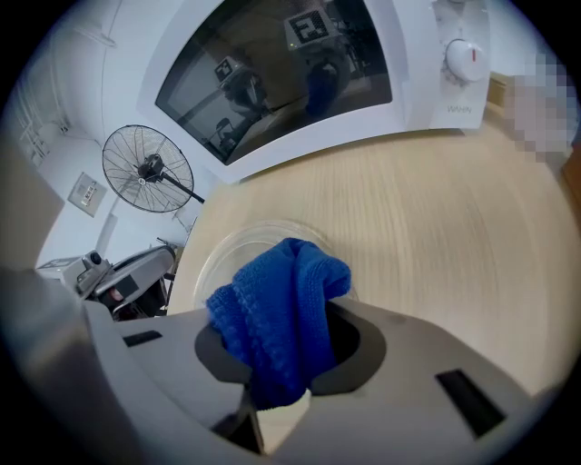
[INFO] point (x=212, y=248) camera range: 0.236m
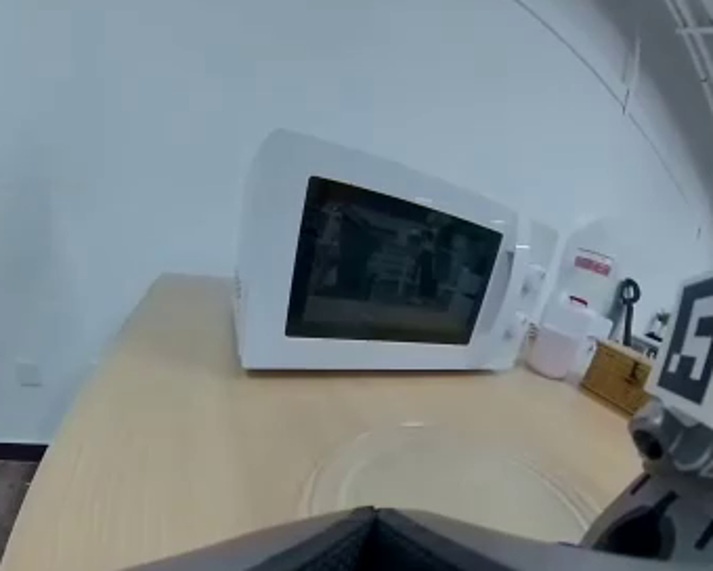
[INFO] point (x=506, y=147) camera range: 1.301m
